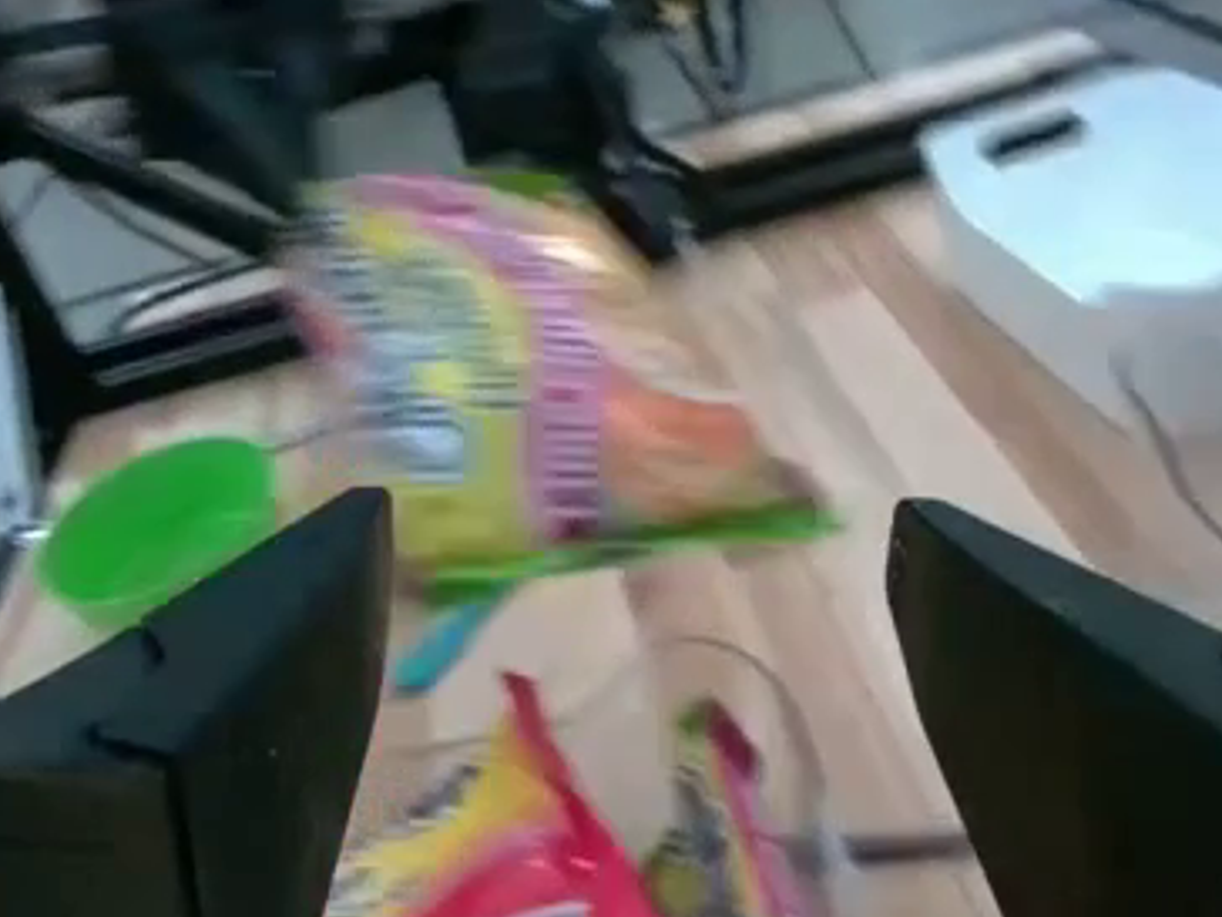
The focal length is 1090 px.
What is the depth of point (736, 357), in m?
0.593
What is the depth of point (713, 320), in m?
0.632
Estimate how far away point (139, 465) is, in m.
0.562
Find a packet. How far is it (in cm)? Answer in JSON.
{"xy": [495, 875], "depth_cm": 23.0}
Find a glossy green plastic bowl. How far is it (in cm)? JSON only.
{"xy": [176, 515], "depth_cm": 56.1}
